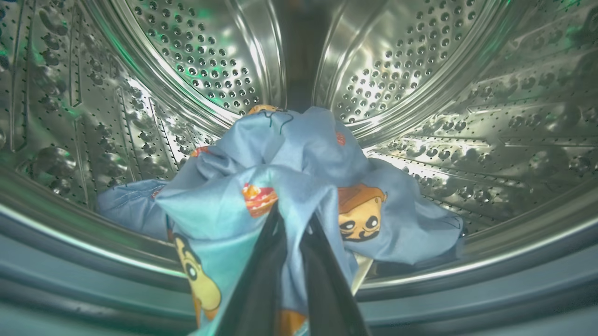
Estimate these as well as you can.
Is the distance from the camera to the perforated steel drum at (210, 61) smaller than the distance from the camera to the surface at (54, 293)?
No.
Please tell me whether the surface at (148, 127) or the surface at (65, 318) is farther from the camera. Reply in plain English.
The surface at (148, 127) sits farther back.
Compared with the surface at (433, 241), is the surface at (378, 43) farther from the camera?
Yes.
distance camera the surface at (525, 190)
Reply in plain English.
About 20.3 centimetres.
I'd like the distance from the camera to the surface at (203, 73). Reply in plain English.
The surface at (203, 73) sits about 33.3 centimetres away.
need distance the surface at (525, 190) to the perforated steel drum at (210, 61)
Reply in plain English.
I get 39.8 centimetres.
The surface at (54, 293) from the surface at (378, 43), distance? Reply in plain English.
Roughly 37.3 centimetres.
